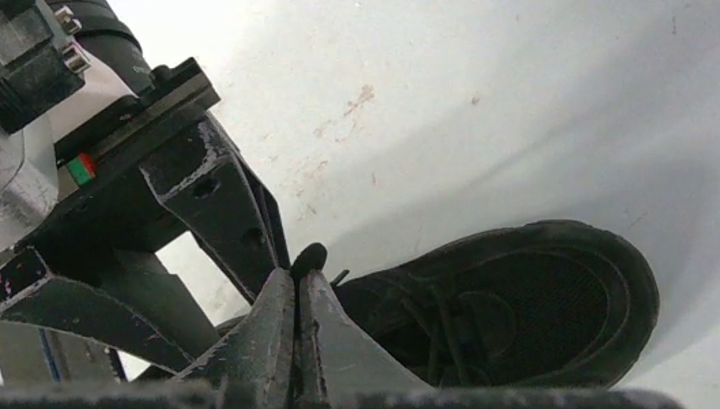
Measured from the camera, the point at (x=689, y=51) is 322 millimeters away.
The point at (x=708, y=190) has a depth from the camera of 310 millimeters.
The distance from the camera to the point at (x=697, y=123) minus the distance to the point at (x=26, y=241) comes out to 171 millimeters.
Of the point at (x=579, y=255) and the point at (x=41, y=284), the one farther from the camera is the point at (x=579, y=255).
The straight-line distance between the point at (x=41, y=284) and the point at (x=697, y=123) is 313 millimeters.
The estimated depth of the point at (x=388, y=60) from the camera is 386 millimeters.
